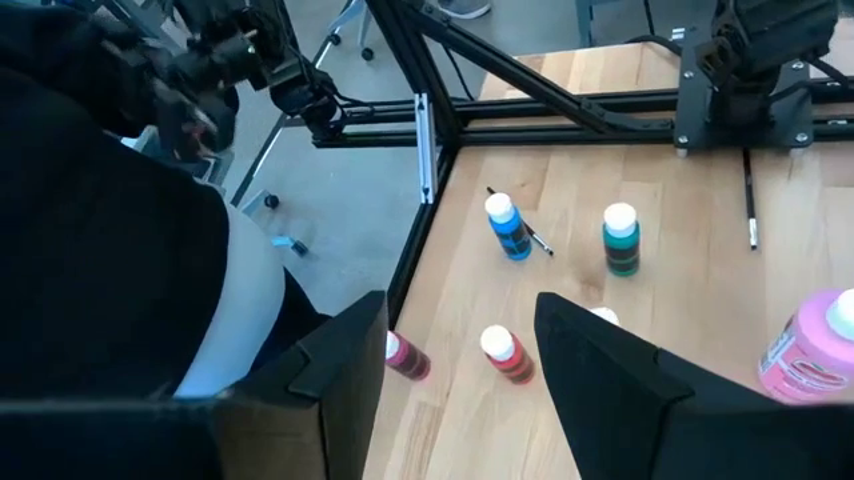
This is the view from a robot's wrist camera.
> What would it take, sideways and vertically, for the arm to point at the pink squeeze bottle?
Right: 9.6 inches, then down: 4.8 inches.
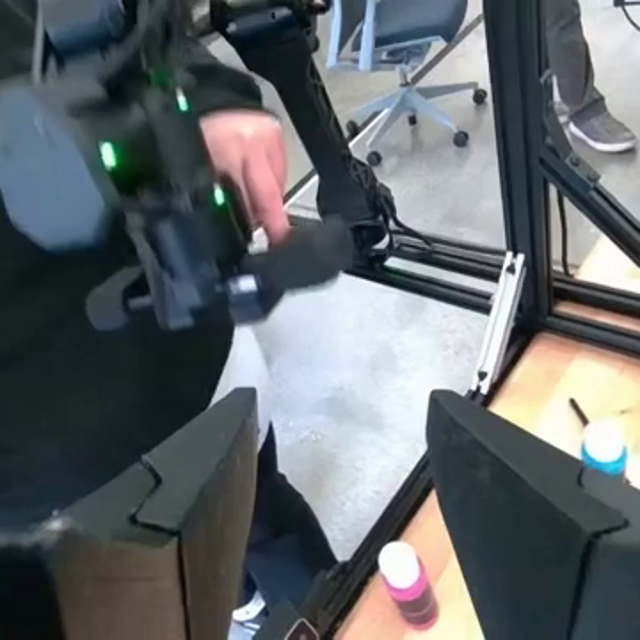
> What would it take, sideways and vertically, for the arm to point at the white cap seen at (397,553)?
Right: 2.6 inches, then down: 10.2 inches.
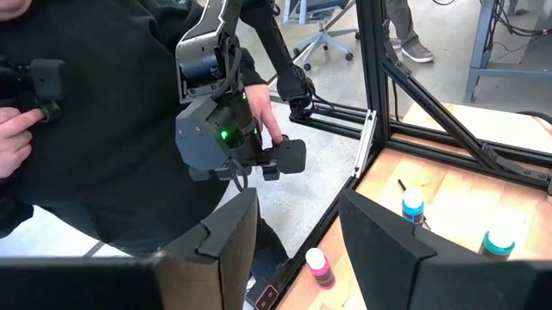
> What would it take, sideways and vertically, for the arm to point at the white cap seen at (315,257)?
Right: 2.0 inches, then down: 9.7 inches.
